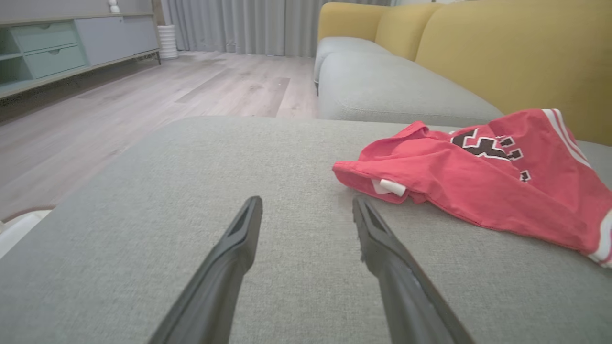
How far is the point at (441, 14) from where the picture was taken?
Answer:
1260 mm or so.
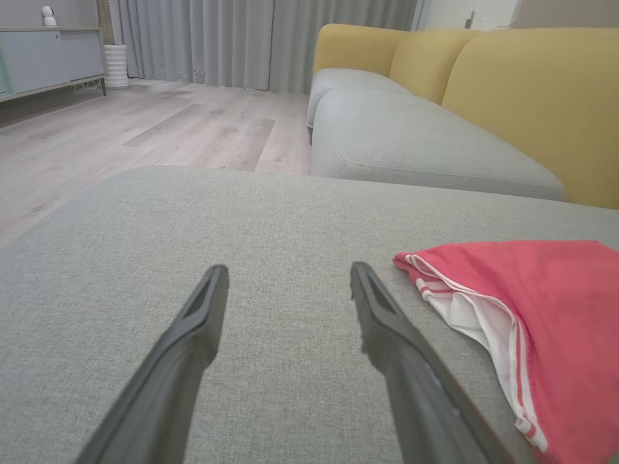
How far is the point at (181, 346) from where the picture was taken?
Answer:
69 mm or so.
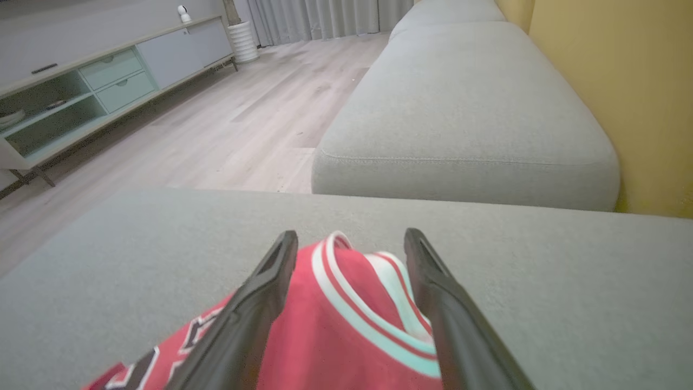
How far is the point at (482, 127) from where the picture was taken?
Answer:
489 mm or so.
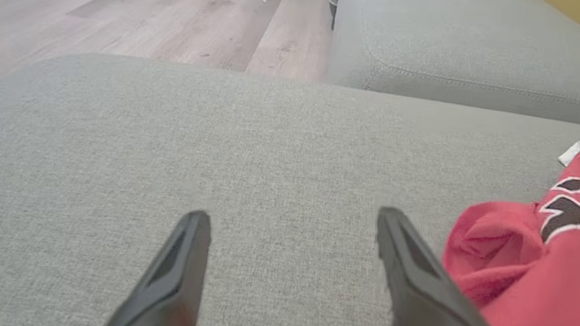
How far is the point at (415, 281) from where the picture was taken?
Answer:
79 mm or so.
